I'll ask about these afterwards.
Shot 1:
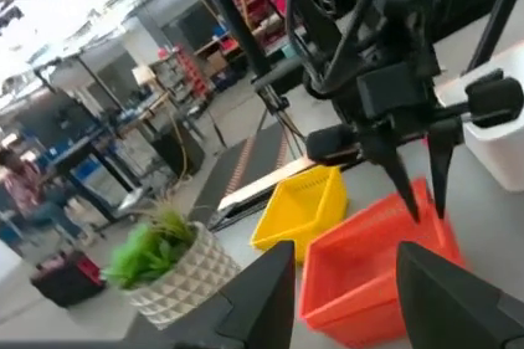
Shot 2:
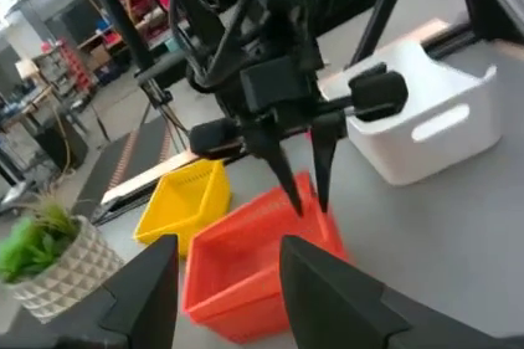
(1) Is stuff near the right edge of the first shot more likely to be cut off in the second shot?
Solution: no
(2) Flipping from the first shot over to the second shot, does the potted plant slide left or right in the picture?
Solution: left
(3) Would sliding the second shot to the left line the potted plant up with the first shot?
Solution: no
